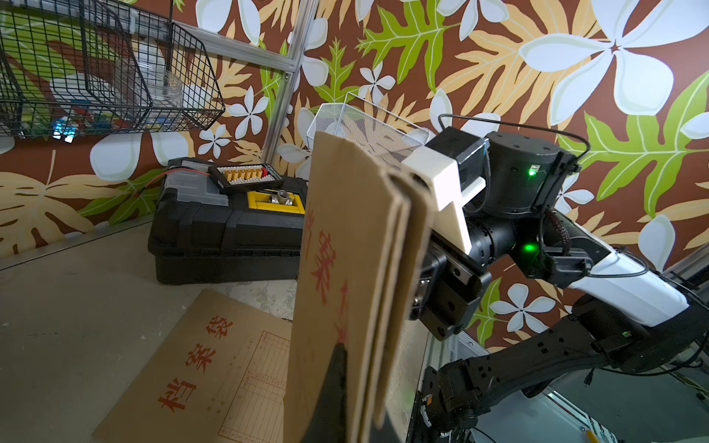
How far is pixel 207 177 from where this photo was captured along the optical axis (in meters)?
0.497

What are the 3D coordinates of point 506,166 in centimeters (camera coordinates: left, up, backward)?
(-13.1, 4.1, -21.1)

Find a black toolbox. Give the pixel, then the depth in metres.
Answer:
[230, 245], 0.474 metres

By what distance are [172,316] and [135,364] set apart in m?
0.083

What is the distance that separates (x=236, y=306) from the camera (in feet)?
1.708

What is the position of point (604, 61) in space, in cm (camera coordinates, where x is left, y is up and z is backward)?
(-47.1, 27.4, -46.3)

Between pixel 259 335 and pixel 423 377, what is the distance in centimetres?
39.2

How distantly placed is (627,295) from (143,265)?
77.2 cm

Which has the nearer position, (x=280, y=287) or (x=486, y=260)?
(x=486, y=260)

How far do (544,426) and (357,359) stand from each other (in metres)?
0.884

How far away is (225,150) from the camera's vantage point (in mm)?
726

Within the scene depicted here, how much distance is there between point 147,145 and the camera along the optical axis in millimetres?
530

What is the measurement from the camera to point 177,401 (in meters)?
0.372

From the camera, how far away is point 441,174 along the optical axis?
0.491 ft

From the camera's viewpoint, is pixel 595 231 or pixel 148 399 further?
pixel 595 231

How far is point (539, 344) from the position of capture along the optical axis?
0.415 m

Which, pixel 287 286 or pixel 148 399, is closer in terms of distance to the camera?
pixel 148 399

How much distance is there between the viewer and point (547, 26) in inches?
18.99
